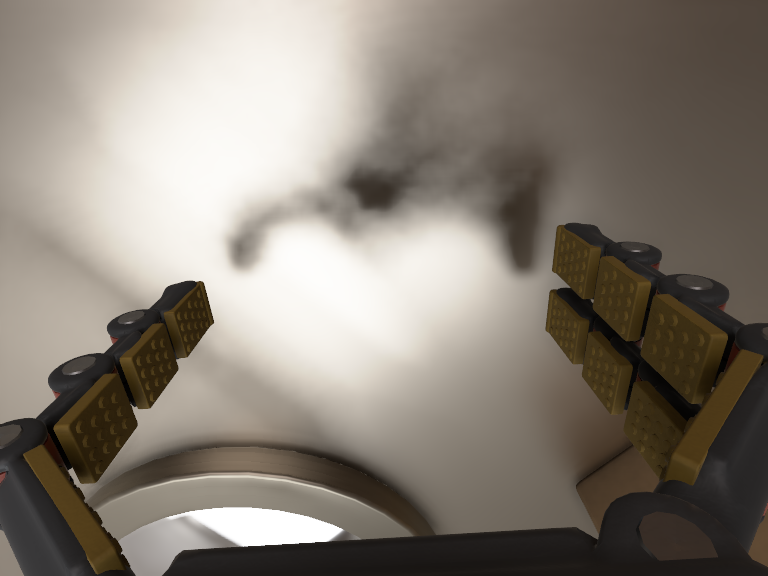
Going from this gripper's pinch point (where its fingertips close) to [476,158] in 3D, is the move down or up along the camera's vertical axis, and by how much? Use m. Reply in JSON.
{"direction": "up", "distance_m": 0.054}

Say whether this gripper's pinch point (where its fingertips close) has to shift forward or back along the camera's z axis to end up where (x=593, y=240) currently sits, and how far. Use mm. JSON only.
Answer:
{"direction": "back", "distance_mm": 30}

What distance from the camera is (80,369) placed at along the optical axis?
4.41 inches

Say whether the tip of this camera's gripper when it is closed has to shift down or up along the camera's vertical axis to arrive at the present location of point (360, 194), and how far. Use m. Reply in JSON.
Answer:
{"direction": "up", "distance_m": 0.040}

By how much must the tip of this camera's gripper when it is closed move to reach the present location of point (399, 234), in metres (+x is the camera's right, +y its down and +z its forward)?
(0.009, -0.024, 0.022)

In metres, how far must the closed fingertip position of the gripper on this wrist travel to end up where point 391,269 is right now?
0.031

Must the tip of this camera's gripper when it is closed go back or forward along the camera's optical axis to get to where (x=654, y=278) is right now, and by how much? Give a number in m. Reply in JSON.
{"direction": "back", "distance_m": 0.055}

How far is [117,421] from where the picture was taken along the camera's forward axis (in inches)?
4.38

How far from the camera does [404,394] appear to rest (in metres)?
0.228

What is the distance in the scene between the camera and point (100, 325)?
0.206m

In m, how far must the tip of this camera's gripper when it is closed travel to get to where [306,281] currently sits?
0.046

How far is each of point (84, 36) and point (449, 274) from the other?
0.168 meters

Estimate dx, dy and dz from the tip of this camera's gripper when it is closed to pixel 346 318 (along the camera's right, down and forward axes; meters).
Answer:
(-0.016, 0.014, 0.039)

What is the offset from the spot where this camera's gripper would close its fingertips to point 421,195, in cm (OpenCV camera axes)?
(1.8, -4.0, 1.5)

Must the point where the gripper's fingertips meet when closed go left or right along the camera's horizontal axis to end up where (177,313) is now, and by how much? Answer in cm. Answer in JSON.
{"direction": "left", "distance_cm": 6.7}

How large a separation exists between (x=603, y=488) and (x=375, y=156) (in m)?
0.216

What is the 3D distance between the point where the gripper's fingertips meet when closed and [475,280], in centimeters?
5.5

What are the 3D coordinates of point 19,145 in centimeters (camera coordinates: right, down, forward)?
(-14.4, -5.6, 17.2)

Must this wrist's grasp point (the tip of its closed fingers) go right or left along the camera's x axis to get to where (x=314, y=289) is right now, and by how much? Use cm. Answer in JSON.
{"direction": "left", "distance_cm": 3.0}

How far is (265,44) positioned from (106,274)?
0.122m
